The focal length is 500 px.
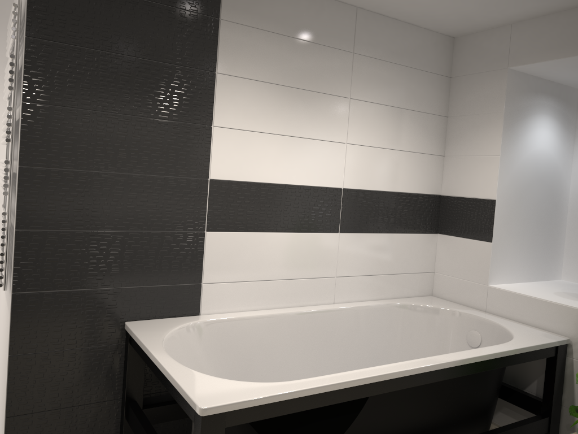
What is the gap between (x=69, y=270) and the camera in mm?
2322

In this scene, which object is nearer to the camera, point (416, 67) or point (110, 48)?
point (110, 48)

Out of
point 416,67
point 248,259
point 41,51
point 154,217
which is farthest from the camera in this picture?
point 416,67

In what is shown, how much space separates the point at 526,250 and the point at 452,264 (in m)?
0.51

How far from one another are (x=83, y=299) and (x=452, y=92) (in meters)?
2.74

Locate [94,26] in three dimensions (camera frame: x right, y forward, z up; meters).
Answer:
(-0.89, 2.30, 0.80)

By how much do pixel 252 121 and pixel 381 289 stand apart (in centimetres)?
145

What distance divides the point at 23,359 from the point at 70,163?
0.91 m

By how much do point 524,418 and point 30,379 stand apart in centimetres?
273

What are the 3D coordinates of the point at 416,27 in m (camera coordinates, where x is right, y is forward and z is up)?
(0.85, 3.36, 1.16)

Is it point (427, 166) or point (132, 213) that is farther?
point (427, 166)

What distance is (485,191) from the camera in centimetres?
329

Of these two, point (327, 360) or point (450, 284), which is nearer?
point (327, 360)

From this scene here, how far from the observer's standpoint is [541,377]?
292 centimetres

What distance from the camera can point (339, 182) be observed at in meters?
3.11

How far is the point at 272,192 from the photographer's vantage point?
2.87 meters

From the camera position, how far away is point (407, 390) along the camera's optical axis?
2.25 meters

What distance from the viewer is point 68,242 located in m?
2.31

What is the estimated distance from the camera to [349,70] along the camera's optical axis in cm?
309

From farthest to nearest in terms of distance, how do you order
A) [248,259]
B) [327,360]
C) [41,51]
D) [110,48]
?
[327,360]
[248,259]
[110,48]
[41,51]

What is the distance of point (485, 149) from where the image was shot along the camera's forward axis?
130 inches

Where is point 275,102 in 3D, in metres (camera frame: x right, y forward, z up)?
(-0.08, 2.83, 0.55)

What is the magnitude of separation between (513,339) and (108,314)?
209 centimetres
